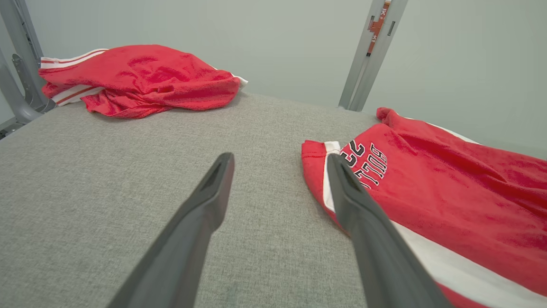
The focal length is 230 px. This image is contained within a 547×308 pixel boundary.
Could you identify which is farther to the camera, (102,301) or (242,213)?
(242,213)

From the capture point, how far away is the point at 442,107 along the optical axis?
68.8cm

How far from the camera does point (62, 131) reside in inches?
10.38

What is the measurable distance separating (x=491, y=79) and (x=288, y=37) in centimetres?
58.4

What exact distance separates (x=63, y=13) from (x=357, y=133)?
0.87 meters

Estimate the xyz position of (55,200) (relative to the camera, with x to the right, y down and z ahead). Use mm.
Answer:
(-186, 39, 190)

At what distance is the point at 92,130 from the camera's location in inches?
10.51

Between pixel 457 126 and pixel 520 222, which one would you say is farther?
pixel 457 126

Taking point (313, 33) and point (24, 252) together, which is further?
point (313, 33)

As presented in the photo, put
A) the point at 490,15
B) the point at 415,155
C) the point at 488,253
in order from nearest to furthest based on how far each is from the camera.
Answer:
the point at 488,253, the point at 415,155, the point at 490,15

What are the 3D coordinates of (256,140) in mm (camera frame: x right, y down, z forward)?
(-21, -17, 286)

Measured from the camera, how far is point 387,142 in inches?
10.84

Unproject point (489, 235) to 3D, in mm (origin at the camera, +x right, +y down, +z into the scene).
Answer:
(194, 73, 202)

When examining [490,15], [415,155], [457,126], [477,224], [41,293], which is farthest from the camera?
[457,126]

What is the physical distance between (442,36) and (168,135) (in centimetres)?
69.7

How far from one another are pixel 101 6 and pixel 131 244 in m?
0.75

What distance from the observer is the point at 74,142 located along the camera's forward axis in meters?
0.25

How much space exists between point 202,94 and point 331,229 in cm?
24.1

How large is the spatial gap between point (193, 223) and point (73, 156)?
0.24 metres

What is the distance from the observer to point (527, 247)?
194 mm

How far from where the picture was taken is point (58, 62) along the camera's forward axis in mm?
317

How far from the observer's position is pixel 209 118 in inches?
12.34

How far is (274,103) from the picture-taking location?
1.289 ft
